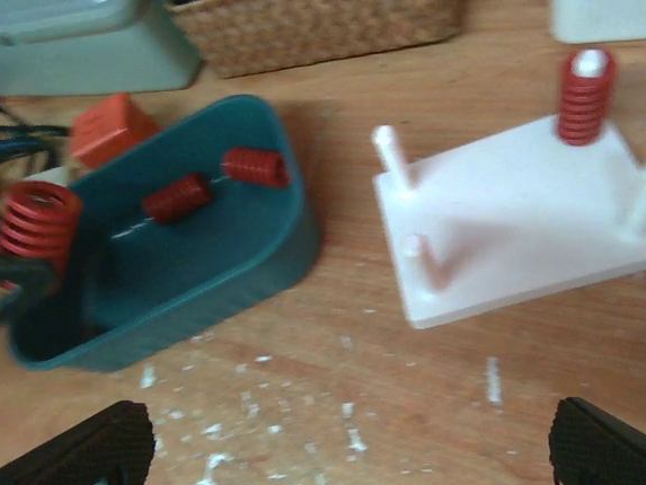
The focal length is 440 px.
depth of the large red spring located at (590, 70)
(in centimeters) 24.0 cm
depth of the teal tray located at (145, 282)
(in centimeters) 37.8 cm
